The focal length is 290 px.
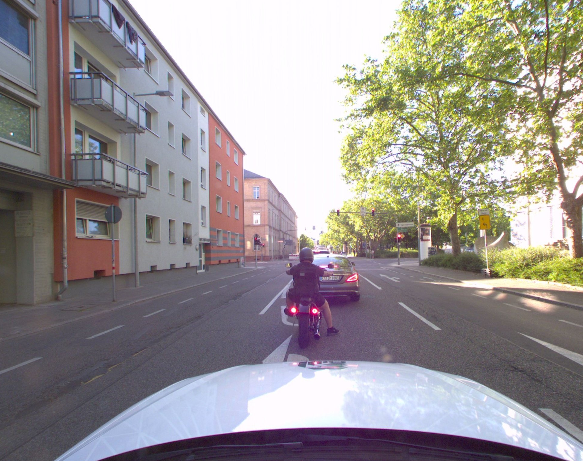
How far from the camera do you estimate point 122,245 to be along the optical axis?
43.5 ft

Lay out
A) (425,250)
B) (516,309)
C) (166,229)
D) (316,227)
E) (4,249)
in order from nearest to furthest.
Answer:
(516,309), (4,249), (166,229), (425,250), (316,227)

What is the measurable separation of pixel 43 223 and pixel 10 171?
7.68ft

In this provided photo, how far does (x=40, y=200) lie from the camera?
995cm

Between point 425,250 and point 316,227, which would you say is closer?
point 425,250

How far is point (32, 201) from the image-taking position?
31.9 ft

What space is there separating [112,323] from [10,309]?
390 cm

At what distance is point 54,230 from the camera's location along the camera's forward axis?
10301mm

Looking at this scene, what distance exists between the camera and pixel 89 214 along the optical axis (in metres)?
12.0

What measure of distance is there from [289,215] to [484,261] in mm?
63861

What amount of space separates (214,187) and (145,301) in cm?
1486

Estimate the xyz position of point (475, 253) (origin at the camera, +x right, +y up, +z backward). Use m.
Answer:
(10.61, -1.32, -15.79)

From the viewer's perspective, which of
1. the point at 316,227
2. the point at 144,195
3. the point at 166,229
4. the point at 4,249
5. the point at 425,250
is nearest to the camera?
the point at 4,249

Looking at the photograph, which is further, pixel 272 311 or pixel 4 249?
pixel 4 249

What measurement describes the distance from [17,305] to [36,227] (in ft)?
7.65

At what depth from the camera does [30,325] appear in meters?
7.25

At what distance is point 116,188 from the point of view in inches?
451

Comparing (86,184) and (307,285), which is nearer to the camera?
(307,285)

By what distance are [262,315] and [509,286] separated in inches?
378

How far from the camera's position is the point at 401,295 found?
9308 mm

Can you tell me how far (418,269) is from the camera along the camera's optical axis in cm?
2124

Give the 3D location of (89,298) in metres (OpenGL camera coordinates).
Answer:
(-6.84, -2.35, -10.61)

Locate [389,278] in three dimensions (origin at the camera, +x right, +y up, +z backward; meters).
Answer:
(5.45, -2.60, -15.54)
